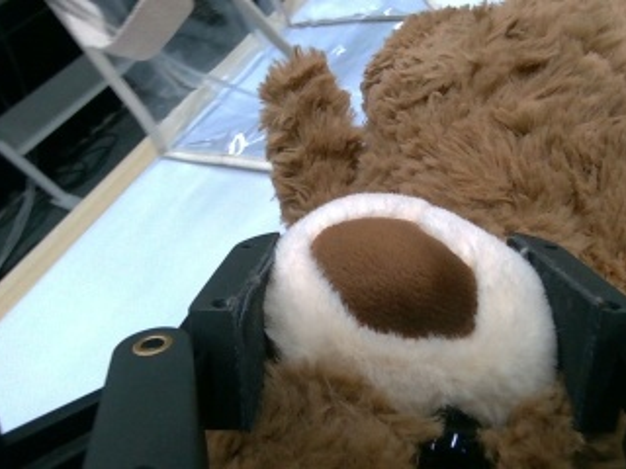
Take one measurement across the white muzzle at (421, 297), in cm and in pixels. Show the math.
Actual size ~ 3.9 cm
Edges: (382, 390), (456, 215)
Size in the image = sqrt((456 - 382)**2 + (390 - 215)**2) = 190 px
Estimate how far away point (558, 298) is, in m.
0.079
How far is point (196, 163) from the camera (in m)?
0.409
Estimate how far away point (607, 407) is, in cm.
7.0
